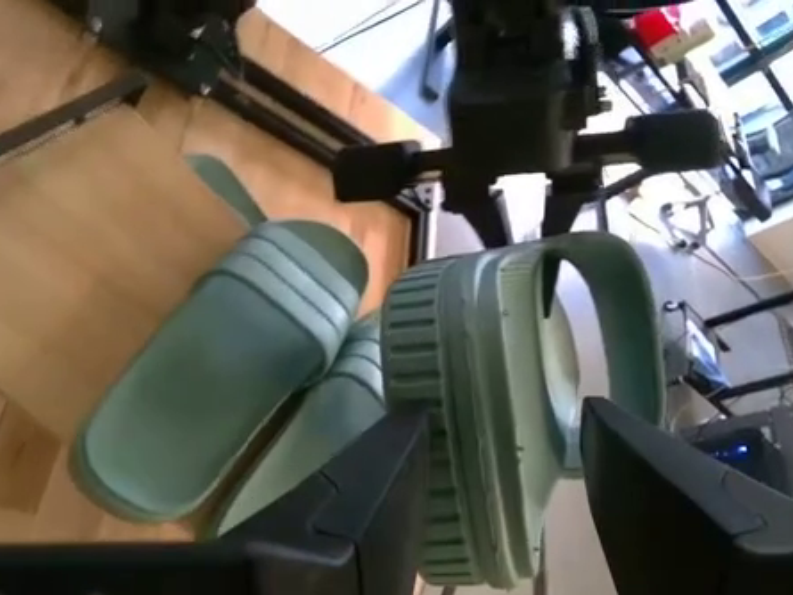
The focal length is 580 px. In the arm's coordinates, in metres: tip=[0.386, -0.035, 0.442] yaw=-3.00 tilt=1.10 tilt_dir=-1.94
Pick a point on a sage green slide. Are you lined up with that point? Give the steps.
Sage green slide: pixel (492, 410)
Spot straight below the gripper: (496, 426)
Gap right in the image ~ -0.001 m
Gap up in the image ~ 0.003 m
Image right, in the arm's axes = (cos(yaw), sin(yaw)) = (cos(-3.00), sin(-3.00)) = (-0.990, -0.141)
Image up, in the arm's axes = (-sin(yaw), cos(yaw)) = (0.141, -0.990)
Move = gap right * image right + gap up * image up = -0.001 * (-0.990, -0.141) + 0.003 * (0.141, -0.990) = (0.001, -0.003) m
Target = tip + move = (0.386, -0.035) + (0.001, -0.003) = (0.387, -0.038) m
Distance to move = sqrt(0.001**2 + (-0.003)**2) = 0.003 m
Lined up (within 0.02 m)? 0.003 < 0.02, so yes
